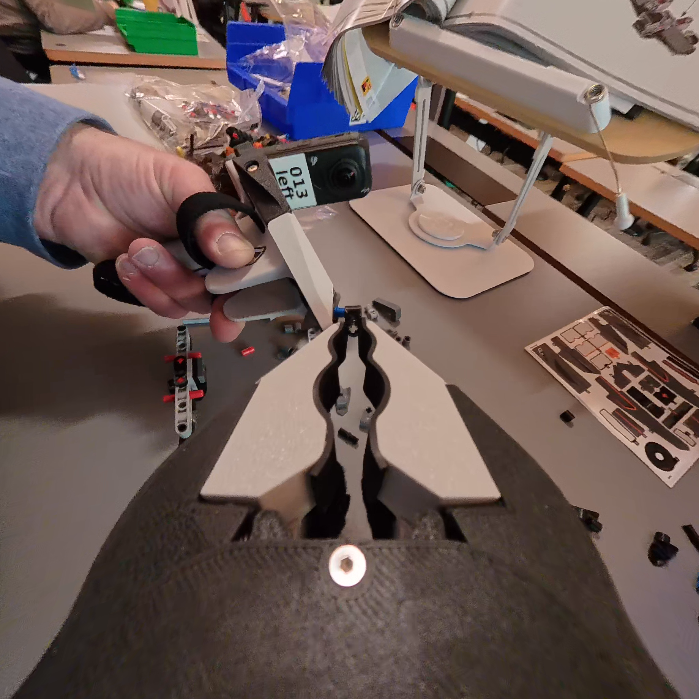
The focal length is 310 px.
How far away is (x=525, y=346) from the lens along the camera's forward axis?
1.011ft

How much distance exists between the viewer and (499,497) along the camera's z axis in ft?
0.21

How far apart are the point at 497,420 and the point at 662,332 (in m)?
0.27

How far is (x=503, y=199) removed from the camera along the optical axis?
507 millimetres

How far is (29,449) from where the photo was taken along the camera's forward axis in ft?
0.63

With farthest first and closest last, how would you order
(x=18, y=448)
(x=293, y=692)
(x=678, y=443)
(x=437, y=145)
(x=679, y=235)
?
1. (x=679, y=235)
2. (x=437, y=145)
3. (x=678, y=443)
4. (x=18, y=448)
5. (x=293, y=692)

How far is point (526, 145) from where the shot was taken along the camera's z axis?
1.59 m

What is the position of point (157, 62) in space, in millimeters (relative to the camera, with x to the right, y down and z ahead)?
(-859, -1293, 1404)

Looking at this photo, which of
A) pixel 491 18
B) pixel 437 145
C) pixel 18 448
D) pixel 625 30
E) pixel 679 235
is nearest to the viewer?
pixel 18 448

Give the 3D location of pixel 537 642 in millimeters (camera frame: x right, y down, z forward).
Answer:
(26, 40, 41)

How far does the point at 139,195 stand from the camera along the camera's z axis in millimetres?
173

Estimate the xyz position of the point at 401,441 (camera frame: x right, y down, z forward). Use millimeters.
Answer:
(13, 23, 76)

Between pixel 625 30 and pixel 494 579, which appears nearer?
pixel 494 579

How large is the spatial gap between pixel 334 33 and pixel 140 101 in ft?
1.08

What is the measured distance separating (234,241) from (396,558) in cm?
15.3

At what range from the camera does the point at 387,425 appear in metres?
0.08

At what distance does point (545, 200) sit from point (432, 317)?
0.40m

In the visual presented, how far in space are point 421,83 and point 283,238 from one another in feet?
0.95

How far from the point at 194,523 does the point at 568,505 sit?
7.5 cm

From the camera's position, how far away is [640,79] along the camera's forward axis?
0.21 metres

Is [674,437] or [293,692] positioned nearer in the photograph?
[293,692]

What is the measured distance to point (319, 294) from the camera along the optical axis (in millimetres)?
145
